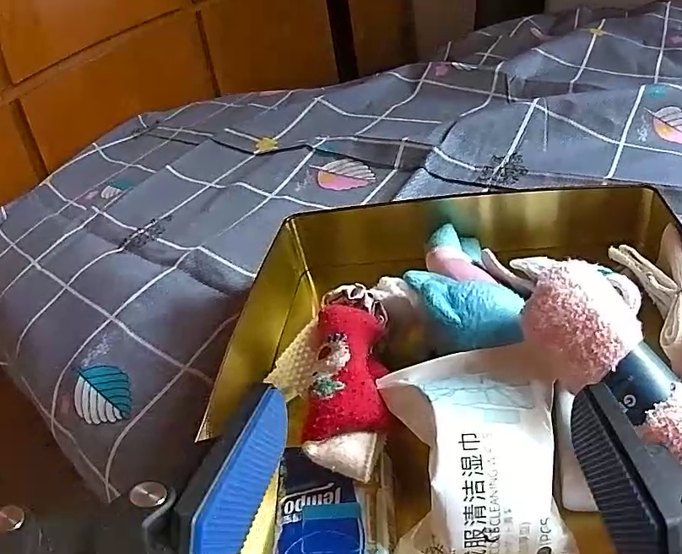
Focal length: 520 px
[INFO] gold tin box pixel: column 355, row 236
